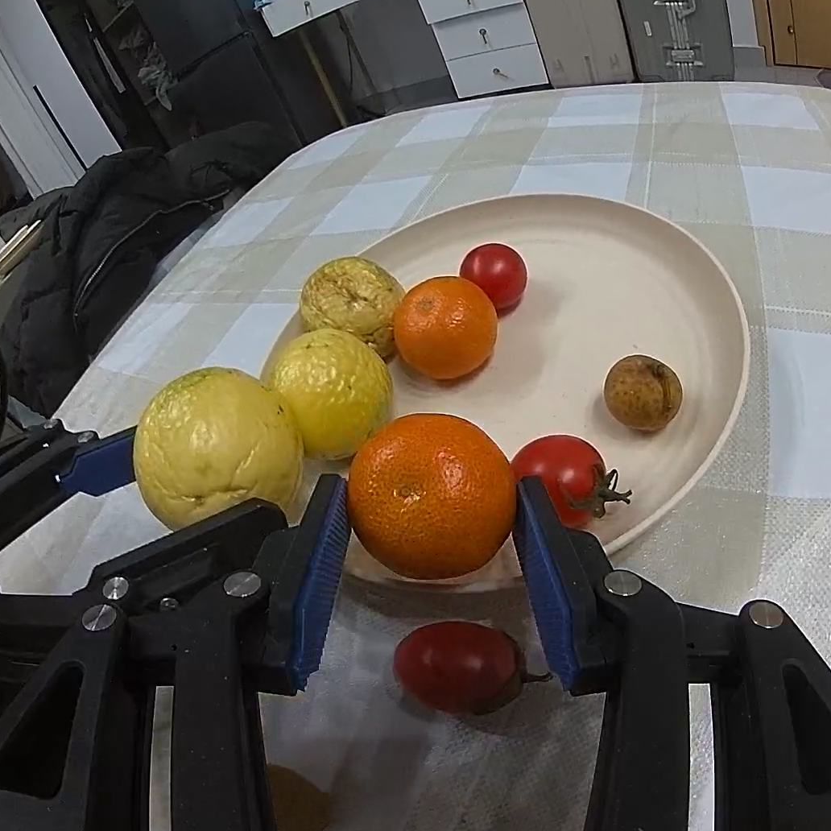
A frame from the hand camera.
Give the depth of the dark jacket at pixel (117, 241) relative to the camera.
Approx. 677 mm.

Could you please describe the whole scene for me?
A black gripper with blue pads holds an orange citrus fruit over a table with a checked cloth. Behind it is a cream plate with more fruit, including yellow wrinkled fruits, small red tomatoes and a small round brown fruit. A dark padded jacket, white drawers and a grey case can be seen in the background.

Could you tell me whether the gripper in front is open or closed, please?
Partly open, gripping a fruit

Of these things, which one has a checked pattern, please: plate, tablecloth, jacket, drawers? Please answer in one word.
Tablecloth

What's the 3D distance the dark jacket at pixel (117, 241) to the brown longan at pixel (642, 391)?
Approx. 819 mm.

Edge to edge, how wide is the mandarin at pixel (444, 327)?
Approx. 40 mm.

